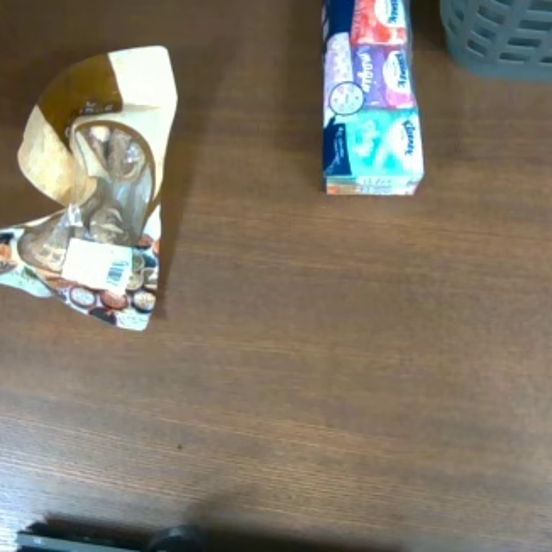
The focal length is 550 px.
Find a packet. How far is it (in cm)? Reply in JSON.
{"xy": [78, 256], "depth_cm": 40.5}
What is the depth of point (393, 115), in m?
0.403
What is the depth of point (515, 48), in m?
0.408
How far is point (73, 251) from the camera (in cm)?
40.3
